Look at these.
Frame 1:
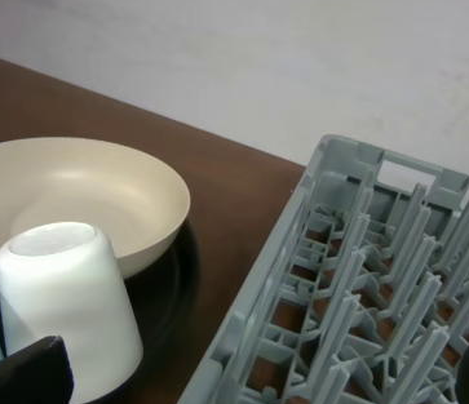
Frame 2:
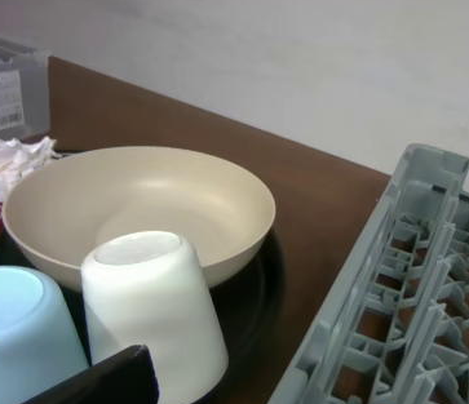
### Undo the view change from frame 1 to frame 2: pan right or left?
right

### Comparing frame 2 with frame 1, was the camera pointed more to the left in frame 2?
yes

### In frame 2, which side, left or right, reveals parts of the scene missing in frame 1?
left

